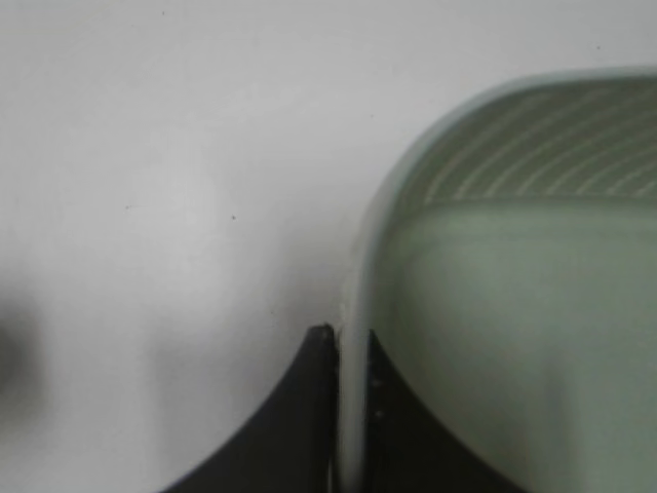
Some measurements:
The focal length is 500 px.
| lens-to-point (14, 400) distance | 8.0 inches. |
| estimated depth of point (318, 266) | 8.4 inches. |
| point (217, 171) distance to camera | 8.4 inches. |
